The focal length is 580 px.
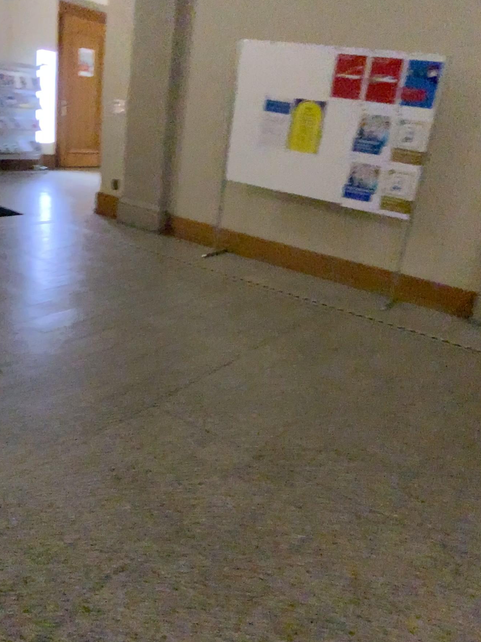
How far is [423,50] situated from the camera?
4.55m

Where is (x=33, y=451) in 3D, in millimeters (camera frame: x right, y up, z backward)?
(-841, -532, -2342)

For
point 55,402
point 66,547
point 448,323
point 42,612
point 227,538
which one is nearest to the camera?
point 42,612

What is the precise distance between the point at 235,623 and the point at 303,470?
874 millimetres

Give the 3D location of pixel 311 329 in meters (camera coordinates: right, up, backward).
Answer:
(0.52, -0.06, -4.18)

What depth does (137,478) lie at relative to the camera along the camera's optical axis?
2.27 m

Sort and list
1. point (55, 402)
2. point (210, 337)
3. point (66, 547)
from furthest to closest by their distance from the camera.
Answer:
point (210, 337)
point (55, 402)
point (66, 547)

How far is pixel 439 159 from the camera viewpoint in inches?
185

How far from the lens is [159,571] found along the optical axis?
1.83 metres

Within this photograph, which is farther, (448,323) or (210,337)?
(448,323)

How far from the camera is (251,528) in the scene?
82.0 inches

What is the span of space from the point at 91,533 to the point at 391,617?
100 centimetres

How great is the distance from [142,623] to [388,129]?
4068mm

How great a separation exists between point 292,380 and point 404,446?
2.50 ft

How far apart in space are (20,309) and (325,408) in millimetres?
2087

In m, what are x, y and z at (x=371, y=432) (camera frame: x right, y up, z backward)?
(0.65, -0.55, -2.88)

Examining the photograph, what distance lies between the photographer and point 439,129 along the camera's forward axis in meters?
4.65

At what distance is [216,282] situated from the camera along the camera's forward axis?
16.3 feet

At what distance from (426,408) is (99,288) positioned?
8.31 feet

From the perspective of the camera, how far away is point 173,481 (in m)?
2.28

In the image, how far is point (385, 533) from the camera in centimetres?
216

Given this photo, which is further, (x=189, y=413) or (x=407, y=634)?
(x=189, y=413)
